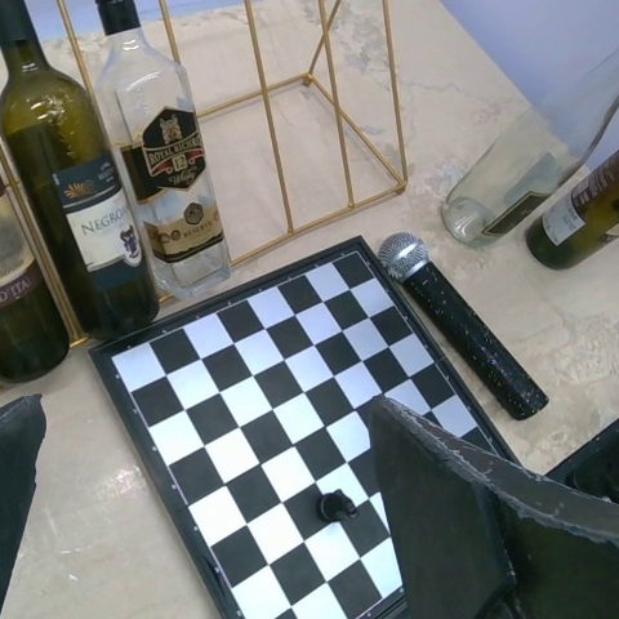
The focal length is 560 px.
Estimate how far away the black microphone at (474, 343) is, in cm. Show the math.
Physical size ≈ 23.0 cm
Endpoints: (388, 237), (532, 415)
Apparent size = √((532 - 388)² + (415 - 237)²) = 229 px
Depth = focal length × physical size / apparent size = 560 × 23.0 / 229 = 56.2 cm
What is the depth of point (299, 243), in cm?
61.1
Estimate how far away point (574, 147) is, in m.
0.522
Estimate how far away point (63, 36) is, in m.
0.671
